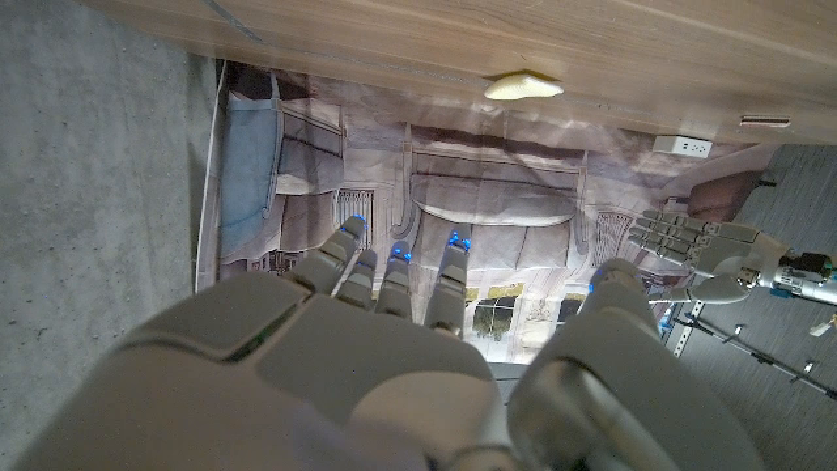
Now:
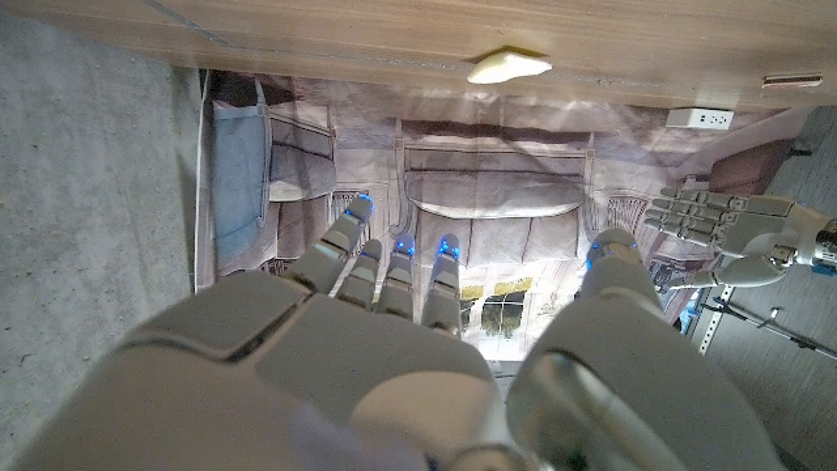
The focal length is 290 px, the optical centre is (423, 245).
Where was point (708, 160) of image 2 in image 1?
[687, 184]
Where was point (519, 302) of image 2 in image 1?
[510, 307]
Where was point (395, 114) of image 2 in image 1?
[406, 119]
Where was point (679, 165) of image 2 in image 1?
[662, 187]
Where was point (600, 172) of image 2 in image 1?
[592, 188]
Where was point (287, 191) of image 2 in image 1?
[293, 185]
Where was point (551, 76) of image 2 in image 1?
[558, 98]
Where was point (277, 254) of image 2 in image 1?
[279, 246]
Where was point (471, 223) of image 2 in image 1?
[471, 227]
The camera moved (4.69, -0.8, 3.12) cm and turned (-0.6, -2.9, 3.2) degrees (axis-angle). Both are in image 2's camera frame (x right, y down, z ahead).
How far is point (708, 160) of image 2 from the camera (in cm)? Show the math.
Same point in image 1: (687, 184)
Lens distortion: small
With the camera's turn undone = (687, 184) rotated by (0.6, 2.9, -3.2) degrees = (712, 162)
Parallax in x = 712 - 708 = 4 px, too small to triangulate
Depth ~ 92.1 cm
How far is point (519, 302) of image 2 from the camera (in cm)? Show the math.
Same point in image 1: (510, 307)
Lens distortion: small
With the camera's turn undone = (510, 307) rotated by (0.6, 2.9, -3.2) degrees = (529, 299)
Parallax in x = 529 - 519 = 10 px
Pixels from centre = 529 - 423 = 106 px
Depth = (focal length * move right - pixels from centre * move ahead) / parallax = (290 * 4.69 - 106 * 3.12) / 10 = (1360.1 - 330.72) / 10 = 1029.38 / 10 = 102.9 cm
